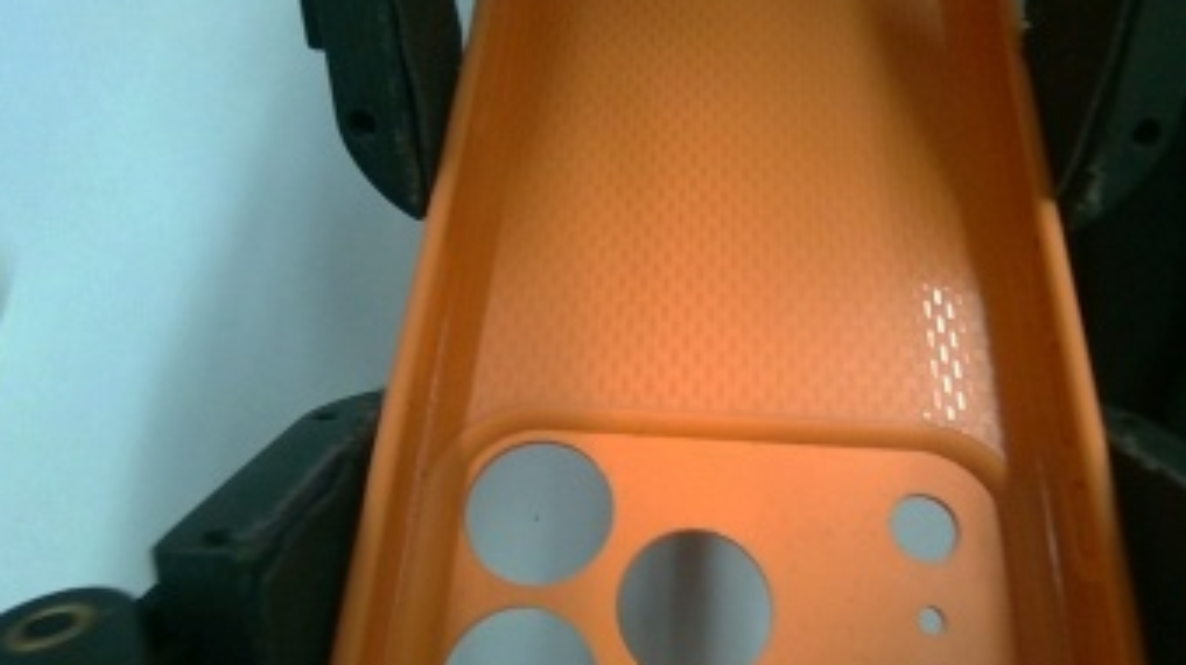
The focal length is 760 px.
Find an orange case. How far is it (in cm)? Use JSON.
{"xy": [743, 302], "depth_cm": 8.8}
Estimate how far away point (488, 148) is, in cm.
9.4
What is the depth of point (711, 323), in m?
0.087
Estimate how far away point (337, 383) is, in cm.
17.9
